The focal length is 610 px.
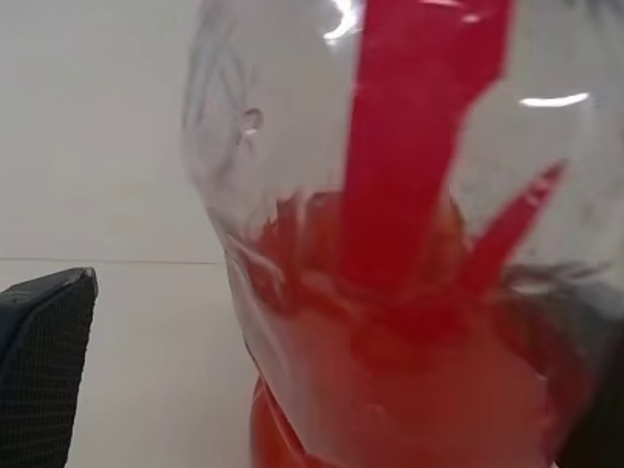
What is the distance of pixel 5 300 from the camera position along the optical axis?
74 millimetres

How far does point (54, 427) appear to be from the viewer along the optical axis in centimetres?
7.6

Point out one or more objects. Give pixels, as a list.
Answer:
- rounded clear plastic bottle (422,234)

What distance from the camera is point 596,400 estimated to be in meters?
0.082

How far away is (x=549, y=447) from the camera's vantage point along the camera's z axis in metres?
0.088

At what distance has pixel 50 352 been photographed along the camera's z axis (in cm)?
7.6
